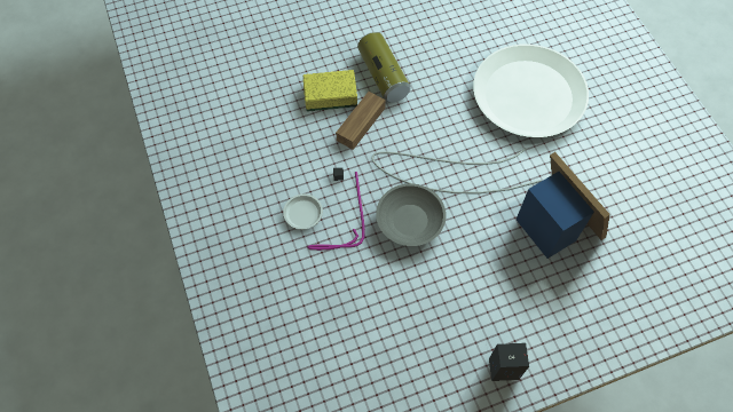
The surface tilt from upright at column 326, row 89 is 90 degrees.
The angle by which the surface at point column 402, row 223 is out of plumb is 89 degrees.
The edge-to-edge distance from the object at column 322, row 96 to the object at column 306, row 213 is 7 in.
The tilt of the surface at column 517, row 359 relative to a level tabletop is 0 degrees.
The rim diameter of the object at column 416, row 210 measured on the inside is 4 in.
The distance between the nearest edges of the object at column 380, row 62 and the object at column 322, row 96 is 1 in.
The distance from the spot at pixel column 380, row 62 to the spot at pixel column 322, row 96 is 5 in.
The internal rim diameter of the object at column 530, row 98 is 8 in.
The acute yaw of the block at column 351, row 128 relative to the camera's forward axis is 34 degrees.
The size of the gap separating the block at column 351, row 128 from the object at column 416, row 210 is 5 in.
